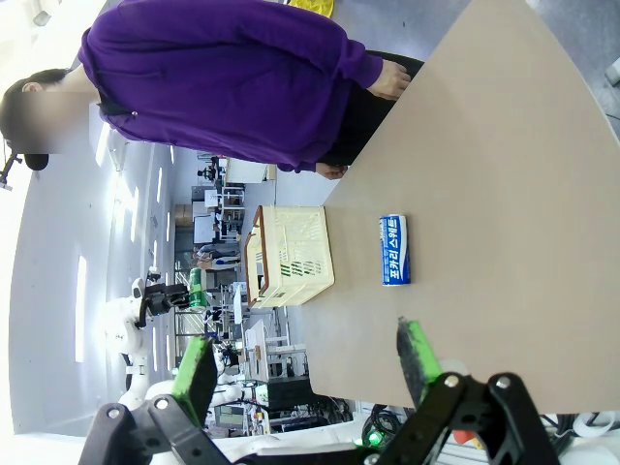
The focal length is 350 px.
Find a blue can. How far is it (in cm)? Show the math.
Location: (392, 225)
Opposite edges: (392, 215), (397, 284)
Size in pixels = √((397 - 392)² + (284 - 215)²) = 69 px
Real size ≈ 11.8 cm
Depth = focal length × real size / size in pixels = 350 × 11.8 / 69 = 59.9 cm
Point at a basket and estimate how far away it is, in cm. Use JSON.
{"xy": [289, 268], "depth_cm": 81.5}
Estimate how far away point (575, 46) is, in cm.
76.5
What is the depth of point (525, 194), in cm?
35.6
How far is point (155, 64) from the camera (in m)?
0.58
